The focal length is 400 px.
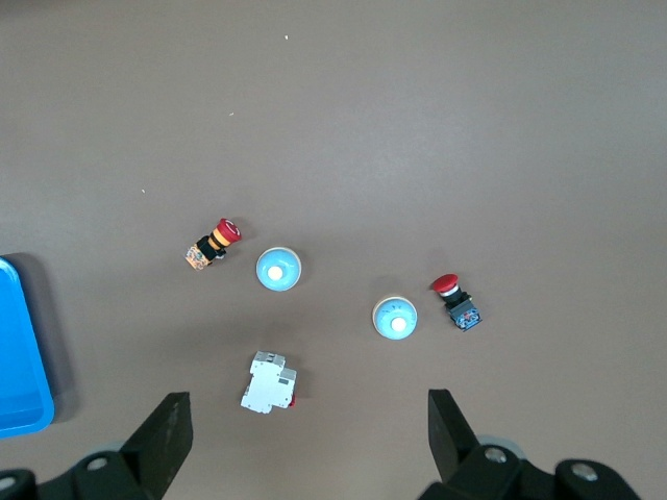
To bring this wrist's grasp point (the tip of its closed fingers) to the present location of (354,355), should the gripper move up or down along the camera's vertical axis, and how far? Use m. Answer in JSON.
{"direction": "down", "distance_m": 0.097}

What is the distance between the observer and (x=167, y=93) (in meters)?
0.553

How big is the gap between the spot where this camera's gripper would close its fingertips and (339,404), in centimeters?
48.5

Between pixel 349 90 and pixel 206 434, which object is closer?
pixel 349 90

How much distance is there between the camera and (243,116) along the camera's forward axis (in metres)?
0.557

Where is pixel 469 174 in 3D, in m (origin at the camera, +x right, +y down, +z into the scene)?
(0.189, -0.109, 0.570)

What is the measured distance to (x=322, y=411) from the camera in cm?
61.8

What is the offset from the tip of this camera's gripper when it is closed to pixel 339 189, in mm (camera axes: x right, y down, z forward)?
(15, -148, 408)

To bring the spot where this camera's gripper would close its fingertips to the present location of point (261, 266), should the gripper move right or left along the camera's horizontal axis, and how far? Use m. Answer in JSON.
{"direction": "left", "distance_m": 0.092}

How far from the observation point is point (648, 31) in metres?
0.545

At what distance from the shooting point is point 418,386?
24.14 inches

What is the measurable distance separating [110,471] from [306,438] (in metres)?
0.573

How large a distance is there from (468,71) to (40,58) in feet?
1.923

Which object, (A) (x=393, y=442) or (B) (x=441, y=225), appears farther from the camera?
(A) (x=393, y=442)

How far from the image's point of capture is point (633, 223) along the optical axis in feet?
1.904

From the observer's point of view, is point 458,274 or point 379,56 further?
point 458,274

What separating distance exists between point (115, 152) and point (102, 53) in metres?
0.133

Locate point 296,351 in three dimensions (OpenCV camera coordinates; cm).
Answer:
(-5.9, 15.0, 60.4)

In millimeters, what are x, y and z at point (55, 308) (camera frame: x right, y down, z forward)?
(-415, 85, 592)

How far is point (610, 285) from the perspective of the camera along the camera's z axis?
59.3 centimetres

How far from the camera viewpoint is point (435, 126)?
56.1cm

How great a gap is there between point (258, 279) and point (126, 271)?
19.4cm

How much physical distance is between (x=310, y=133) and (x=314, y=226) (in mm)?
130

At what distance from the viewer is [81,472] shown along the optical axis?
10.0 cm

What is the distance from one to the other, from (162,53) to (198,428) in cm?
55.0
